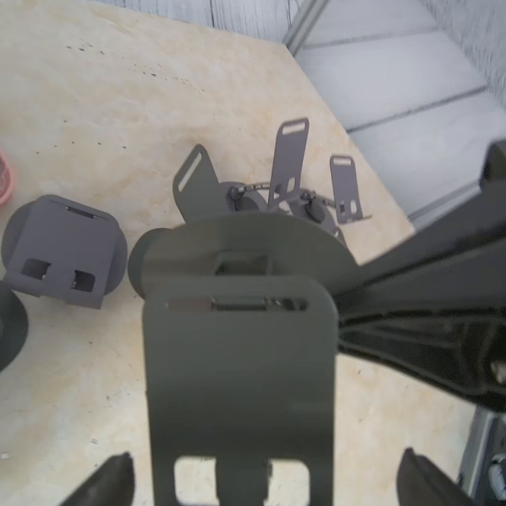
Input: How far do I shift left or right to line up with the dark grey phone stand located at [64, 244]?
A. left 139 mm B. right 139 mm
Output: A
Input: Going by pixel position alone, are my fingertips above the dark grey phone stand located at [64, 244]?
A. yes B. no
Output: B
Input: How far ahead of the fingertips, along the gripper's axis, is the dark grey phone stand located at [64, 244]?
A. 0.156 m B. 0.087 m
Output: A
